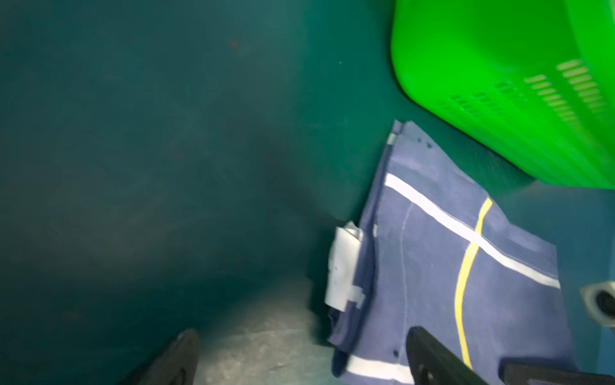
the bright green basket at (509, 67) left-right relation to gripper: right
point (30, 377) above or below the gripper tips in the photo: below
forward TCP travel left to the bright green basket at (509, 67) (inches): 2.3
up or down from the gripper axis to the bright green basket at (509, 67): up
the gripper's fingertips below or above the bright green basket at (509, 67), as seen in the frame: below
